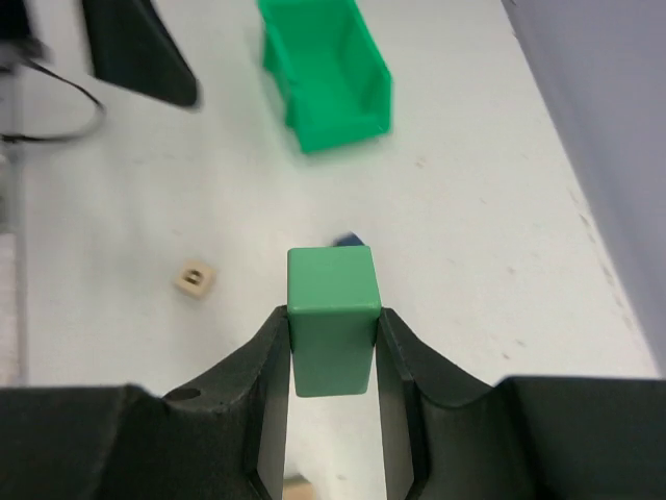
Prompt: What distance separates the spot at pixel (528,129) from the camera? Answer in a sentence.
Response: The spot at pixel (528,129) sits about 22.5 in away.

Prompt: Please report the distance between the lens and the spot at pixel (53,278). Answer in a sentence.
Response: That's 15.5 in.

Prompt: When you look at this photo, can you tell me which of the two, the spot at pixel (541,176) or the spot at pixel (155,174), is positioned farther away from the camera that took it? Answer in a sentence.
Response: I'd go with the spot at pixel (541,176).

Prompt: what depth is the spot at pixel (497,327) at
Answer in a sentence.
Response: The camera is 18.4 in from the spot at pixel (497,327).

